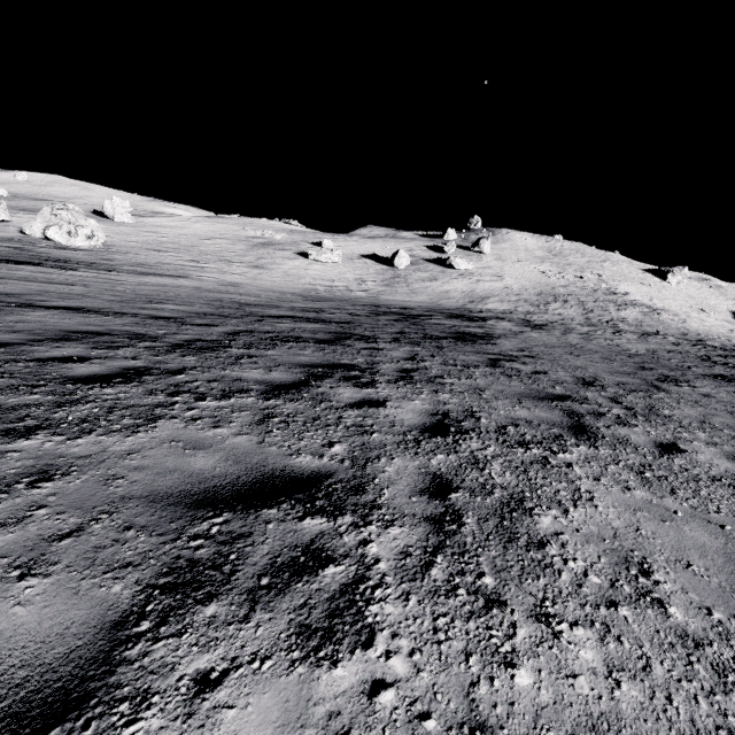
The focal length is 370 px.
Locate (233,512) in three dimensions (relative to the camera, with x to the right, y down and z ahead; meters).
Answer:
(-0.89, 0.97, 2.44)

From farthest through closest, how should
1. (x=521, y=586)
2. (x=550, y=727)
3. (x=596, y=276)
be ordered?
(x=596, y=276)
(x=521, y=586)
(x=550, y=727)

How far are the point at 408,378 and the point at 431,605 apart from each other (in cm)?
479

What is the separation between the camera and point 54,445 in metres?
2.91

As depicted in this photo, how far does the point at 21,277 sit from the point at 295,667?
16869mm

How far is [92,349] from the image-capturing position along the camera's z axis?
18.4ft

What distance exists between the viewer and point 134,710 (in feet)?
4.43

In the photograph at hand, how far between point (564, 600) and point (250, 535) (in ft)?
6.25

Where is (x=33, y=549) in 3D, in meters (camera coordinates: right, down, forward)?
(-1.76, 0.96, 1.94)

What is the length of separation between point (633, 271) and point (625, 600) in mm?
75791

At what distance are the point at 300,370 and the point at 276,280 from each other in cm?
2783

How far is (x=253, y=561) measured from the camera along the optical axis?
6.82 feet

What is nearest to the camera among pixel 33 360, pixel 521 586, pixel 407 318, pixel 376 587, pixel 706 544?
pixel 376 587

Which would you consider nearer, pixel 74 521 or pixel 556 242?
pixel 74 521

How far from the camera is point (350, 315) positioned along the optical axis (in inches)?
631

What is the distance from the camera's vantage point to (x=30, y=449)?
9.18ft

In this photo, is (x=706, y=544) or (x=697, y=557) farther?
(x=706, y=544)

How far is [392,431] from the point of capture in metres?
4.16

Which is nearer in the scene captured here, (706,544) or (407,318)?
(706,544)

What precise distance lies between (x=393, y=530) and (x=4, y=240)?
32.8 meters

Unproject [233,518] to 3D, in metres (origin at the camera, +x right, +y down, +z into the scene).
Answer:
(-0.87, 0.98, 2.39)

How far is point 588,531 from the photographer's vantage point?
2.84m

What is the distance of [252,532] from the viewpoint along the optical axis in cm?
229
